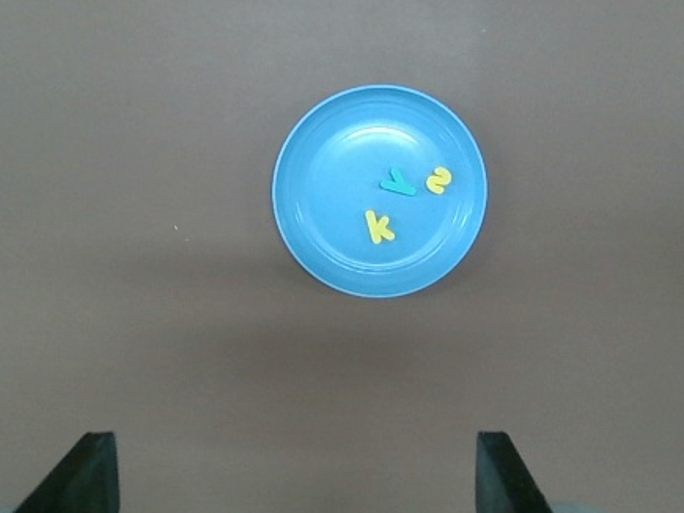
The depth of the blue plate at (340,184) is 22.6 in.
The depth of the surface at (634,398) is 24.9 in.
The depth of the surface at (393,471) is 25.3 in.
The depth of the surface at (269,38) is 21.7 in.
The depth of the surface at (338,29) is 21.7 in.
The depth of the surface at (24,241) is 23.1 in.
In camera coordinates, the surface at (431,375) has a depth of 24.5 in.
Relative to the camera, the surface at (176,170) sits at a depth of 22.7 in.
